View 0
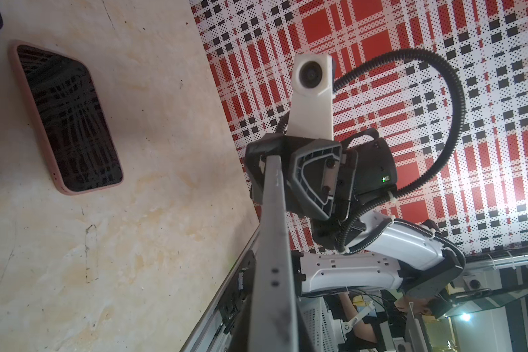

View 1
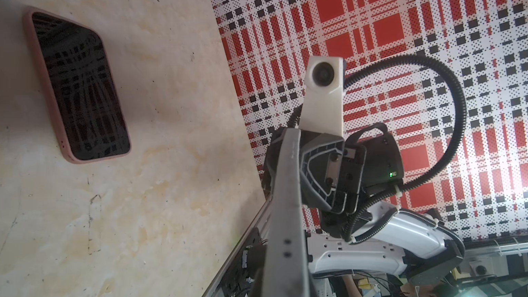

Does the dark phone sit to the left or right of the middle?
left

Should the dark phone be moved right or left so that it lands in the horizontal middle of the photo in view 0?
right

